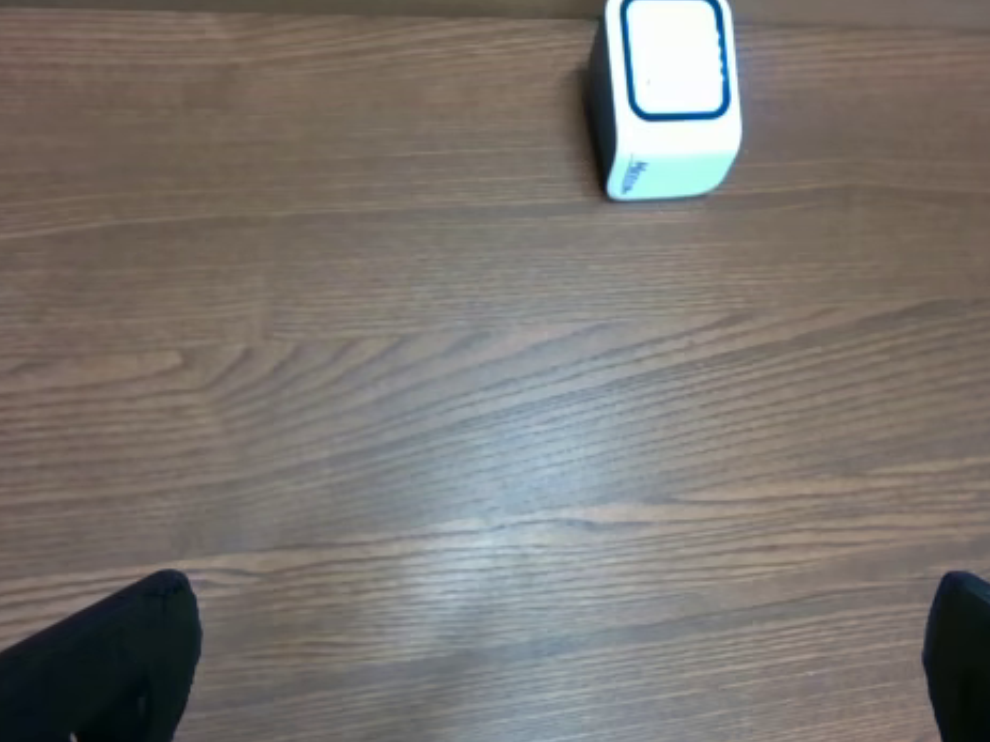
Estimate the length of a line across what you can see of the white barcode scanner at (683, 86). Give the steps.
True span ≈ 10.2 cm
Opposite edges: (588, 94), (737, 83)
Span in the image = √((737 - 588)² + (94 - 83)²) = 149 px
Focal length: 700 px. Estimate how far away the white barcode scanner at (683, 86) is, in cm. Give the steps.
Depth = focal length × true span / span in the image = 700 × 10.2 / 149 = 47.9 cm
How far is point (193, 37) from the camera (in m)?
0.48
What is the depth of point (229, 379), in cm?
41.6
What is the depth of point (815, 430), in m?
0.48
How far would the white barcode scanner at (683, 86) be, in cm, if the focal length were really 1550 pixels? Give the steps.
Depth = focal length × true span / span in the image = 1550 × 10.2 / 149 = 106.1 cm
